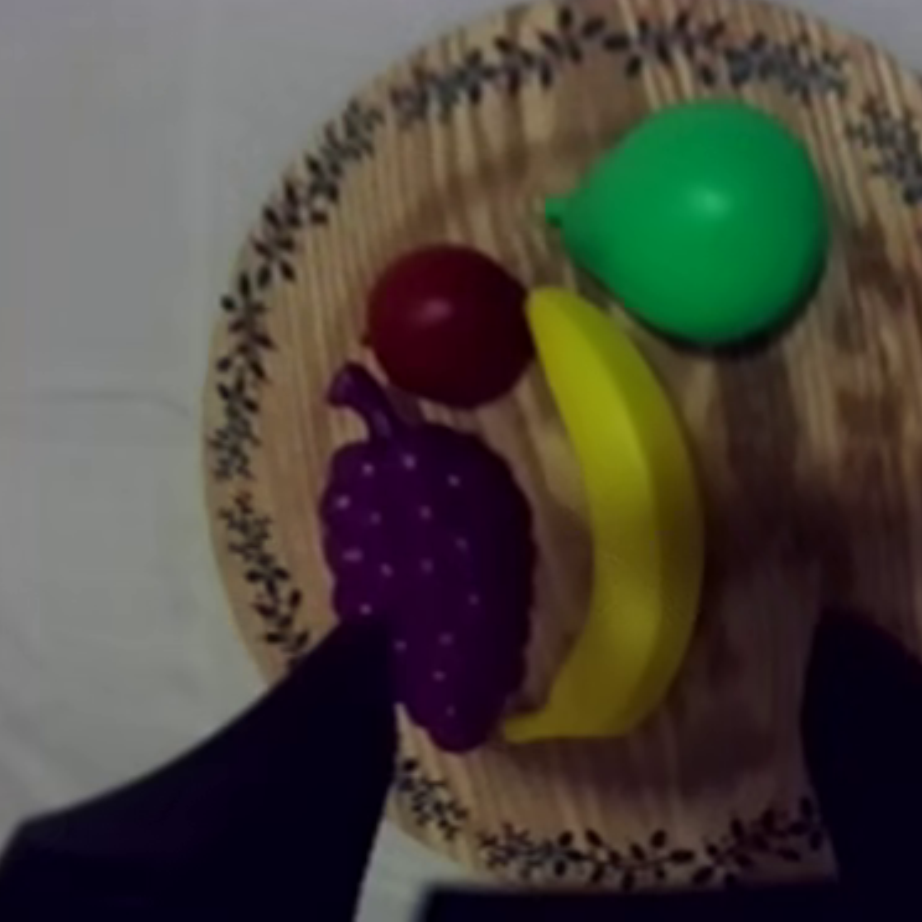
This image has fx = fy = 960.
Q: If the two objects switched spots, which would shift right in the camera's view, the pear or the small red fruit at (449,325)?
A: the small red fruit
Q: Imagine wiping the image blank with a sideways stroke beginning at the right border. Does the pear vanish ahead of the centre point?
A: yes
